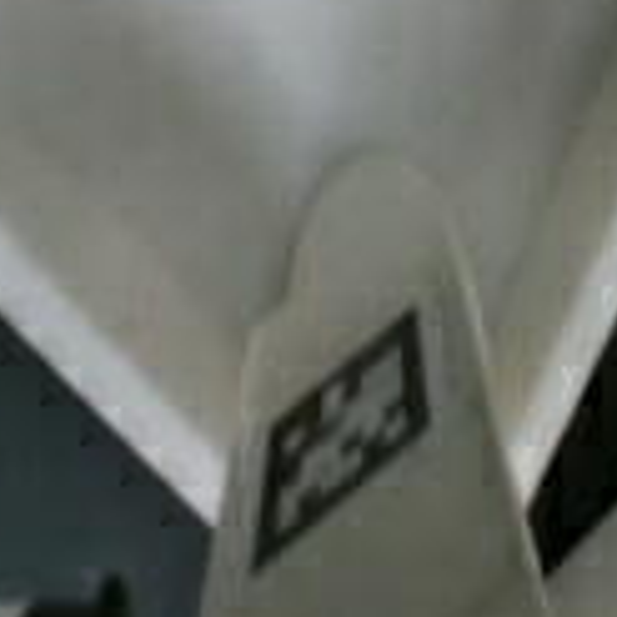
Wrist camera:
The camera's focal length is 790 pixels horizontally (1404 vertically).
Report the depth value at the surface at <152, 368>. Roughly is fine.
About 13 cm.
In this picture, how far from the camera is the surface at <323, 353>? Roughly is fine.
About 11 cm.
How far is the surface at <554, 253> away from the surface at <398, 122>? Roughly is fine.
About 3 cm.
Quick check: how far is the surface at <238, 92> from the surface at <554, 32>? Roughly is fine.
About 6 cm.
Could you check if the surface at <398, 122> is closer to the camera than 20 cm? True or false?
True.
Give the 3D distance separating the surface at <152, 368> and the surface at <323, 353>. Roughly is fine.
About 4 cm.
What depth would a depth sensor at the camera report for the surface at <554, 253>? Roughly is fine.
About 14 cm.
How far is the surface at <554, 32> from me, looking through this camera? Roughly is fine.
About 14 cm.
